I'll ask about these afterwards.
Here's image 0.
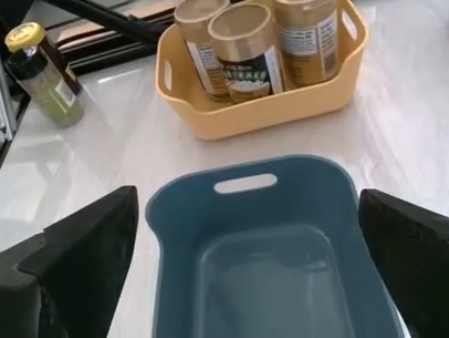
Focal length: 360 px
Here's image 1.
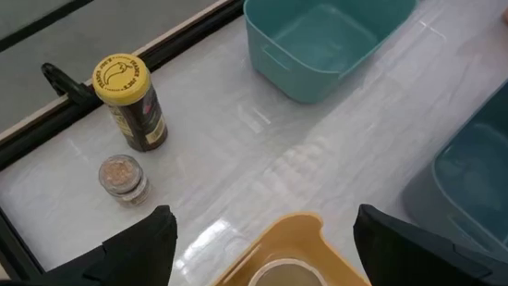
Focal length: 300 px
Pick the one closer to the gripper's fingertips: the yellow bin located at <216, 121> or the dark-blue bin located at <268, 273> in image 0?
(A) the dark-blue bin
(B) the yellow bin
A
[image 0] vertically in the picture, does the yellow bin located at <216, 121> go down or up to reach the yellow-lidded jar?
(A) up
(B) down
A
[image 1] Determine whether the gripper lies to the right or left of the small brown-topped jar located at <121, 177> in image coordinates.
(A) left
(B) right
B
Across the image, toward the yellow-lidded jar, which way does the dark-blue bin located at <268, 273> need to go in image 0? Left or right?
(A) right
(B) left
B
